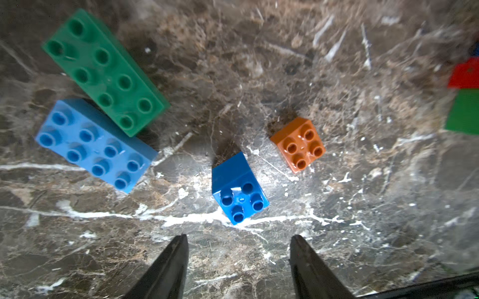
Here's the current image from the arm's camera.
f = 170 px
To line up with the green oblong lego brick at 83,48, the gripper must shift left.
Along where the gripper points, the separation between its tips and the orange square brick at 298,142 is 6 cm.
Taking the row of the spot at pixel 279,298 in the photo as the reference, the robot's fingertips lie above it.
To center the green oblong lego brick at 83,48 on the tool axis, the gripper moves 9 cm left and 9 cm up.
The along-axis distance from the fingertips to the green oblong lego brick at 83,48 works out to 5 cm.
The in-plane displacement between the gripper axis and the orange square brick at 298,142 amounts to 5 cm right and 3 cm up.
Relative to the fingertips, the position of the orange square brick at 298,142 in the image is higher.
